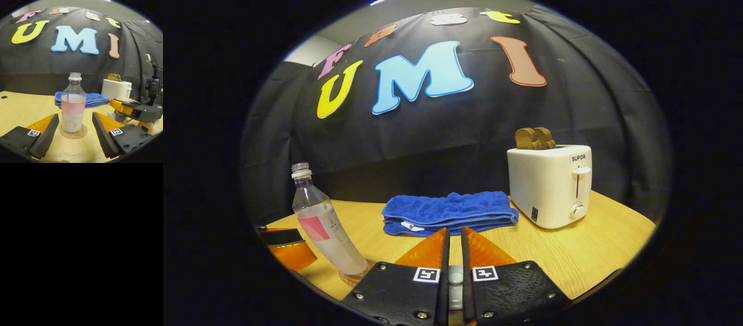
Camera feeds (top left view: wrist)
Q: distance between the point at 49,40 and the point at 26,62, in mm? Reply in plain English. The distance of the point at 49,40 from the point at 26,62 is about 242 mm.
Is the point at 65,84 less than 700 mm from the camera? Yes.
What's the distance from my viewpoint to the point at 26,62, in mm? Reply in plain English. The camera is separated from the point at 26,62 by 382 mm.
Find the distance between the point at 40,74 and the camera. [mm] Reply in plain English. The z-distance from the camera to the point at 40,74 is 411 mm.
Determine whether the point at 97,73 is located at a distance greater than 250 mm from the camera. Yes.
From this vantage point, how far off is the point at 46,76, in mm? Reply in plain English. The point at 46,76 appears at a camera distance of 417 mm.
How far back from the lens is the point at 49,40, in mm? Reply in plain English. The camera sees the point at 49,40 at a depth of 385 mm.
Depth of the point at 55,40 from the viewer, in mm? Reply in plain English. The range from the camera to the point at 55,40 is 391 mm.
